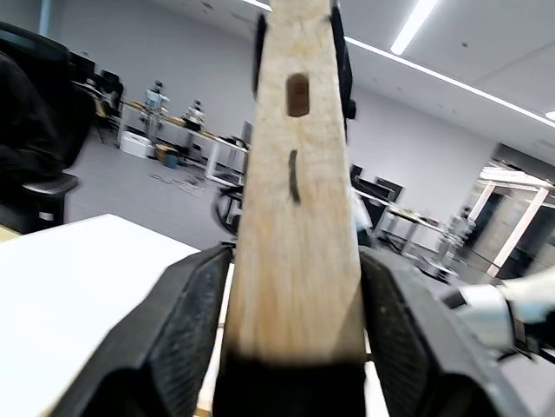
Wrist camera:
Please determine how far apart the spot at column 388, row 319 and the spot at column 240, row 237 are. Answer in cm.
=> Straight line: 4.9 centimetres.
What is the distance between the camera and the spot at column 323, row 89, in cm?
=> 10.6 centimetres, roughly.
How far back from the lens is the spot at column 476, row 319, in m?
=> It's roughly 0.267 metres from the lens.
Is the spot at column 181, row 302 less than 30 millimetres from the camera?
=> Nope
